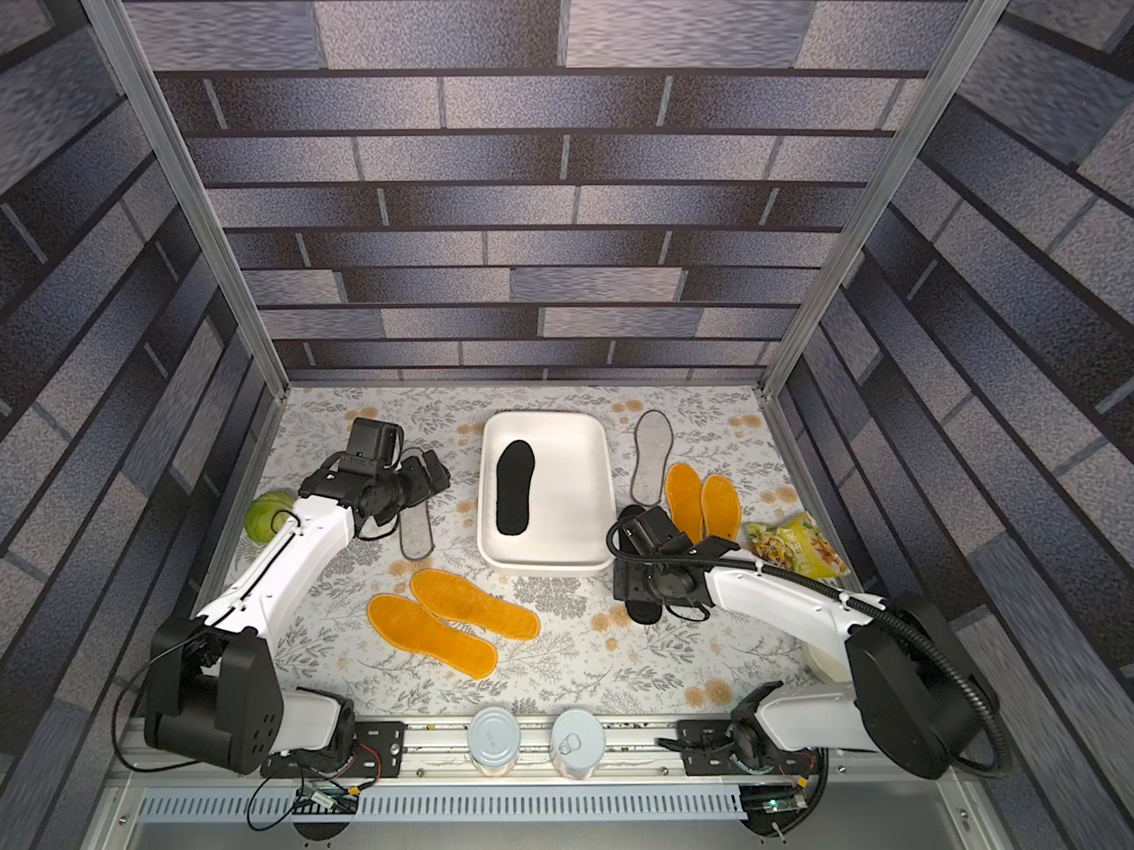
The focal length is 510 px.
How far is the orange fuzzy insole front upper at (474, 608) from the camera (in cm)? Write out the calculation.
Opposite edges: (411, 583), (538, 632)
Physical size ≈ 23.8 cm
Size in the image = √((538 − 411)² + (632 − 583)²) = 136 px
Depth = focal length × physical size ÷ size in the image = 510 × 23.8 ÷ 136 = 89.2 cm
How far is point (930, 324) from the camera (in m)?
0.806
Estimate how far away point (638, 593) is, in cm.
80.6
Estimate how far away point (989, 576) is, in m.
0.710
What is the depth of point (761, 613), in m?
0.566
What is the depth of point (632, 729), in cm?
79.0
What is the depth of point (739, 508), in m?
1.015
